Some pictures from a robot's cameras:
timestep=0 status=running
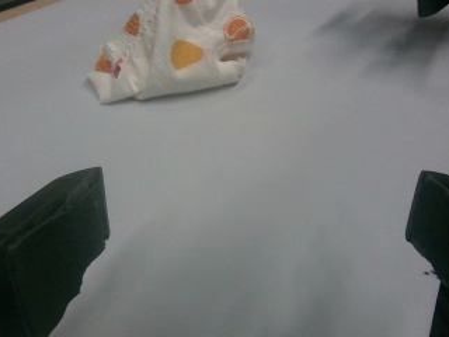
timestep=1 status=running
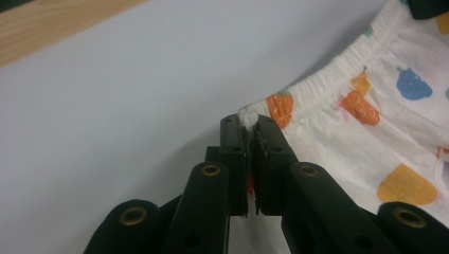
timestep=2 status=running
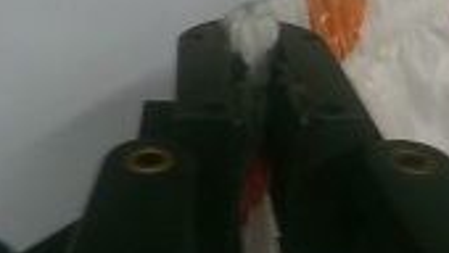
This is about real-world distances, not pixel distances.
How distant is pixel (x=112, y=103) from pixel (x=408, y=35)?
The distance from pixel (x=408, y=35) to pixel (x=112, y=103) is 8.3 cm.
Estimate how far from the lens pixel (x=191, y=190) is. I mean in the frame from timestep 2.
Pixel (x=191, y=190) sits 7.0 cm from the camera.
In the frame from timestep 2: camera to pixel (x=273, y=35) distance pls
From the lens, pixel (x=273, y=35) is about 11.2 cm away.
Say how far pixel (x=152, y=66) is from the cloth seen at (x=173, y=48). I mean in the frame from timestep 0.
The estimated distance from the cloth seen at (x=173, y=48) to pixel (x=152, y=66) is 2.2 cm.
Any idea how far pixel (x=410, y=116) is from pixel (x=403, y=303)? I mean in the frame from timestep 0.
The segment joining pixel (x=410, y=116) and pixel (x=403, y=303) has a length of 15.7 cm.
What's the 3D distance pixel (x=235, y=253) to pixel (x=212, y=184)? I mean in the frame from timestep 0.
Measured point to point, pixel (x=235, y=253) and pixel (x=212, y=184) are 4.9 cm apart.
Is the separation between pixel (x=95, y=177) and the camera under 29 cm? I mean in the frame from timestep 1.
Yes
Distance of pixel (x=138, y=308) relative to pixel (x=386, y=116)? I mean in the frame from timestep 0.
The Euclidean distance from pixel (x=386, y=116) to pixel (x=138, y=308) measures 22.1 cm.
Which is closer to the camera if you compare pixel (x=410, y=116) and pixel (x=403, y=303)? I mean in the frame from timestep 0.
Between pixel (x=410, y=116) and pixel (x=403, y=303), the lens is nearest to pixel (x=403, y=303).
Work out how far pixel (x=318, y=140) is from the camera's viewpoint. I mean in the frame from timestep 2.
By my estimate, pixel (x=318, y=140) is 8.1 cm from the camera.
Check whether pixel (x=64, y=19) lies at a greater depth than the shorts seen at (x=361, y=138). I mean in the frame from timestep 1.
Yes
